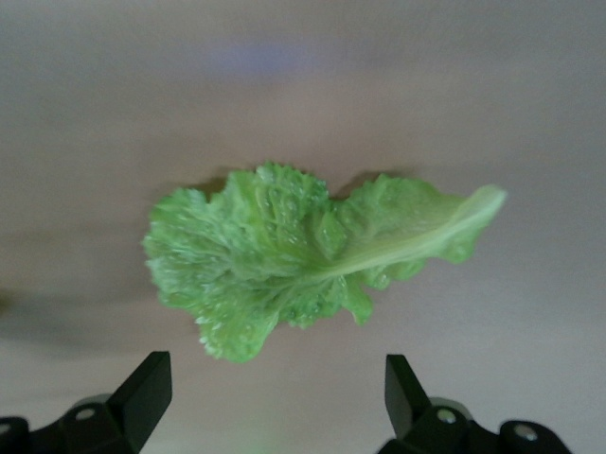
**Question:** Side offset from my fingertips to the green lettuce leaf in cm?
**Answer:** 0.9 to the left

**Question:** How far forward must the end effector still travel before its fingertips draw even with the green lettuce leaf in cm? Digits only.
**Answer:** 2.6

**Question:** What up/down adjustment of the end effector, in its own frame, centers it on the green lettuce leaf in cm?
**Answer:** 4.4 up

